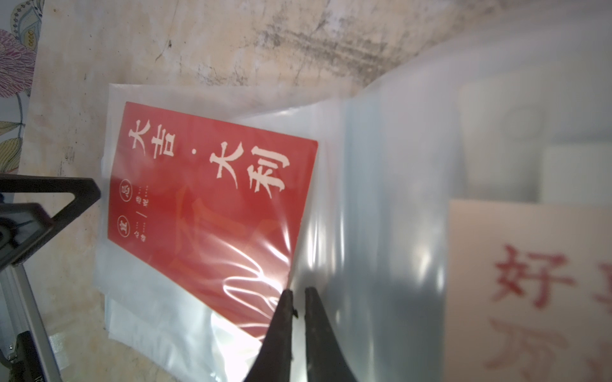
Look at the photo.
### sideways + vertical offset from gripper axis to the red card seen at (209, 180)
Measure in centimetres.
To line the gripper up with the red card seen at (209, 180) in its own frame, it should move 4.9 cm left and 3.7 cm up.

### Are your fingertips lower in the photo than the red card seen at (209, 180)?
Yes.

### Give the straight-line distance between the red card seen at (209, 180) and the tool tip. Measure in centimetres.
The red card seen at (209, 180) is 7.4 cm away.

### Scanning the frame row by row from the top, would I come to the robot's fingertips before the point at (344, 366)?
Yes.

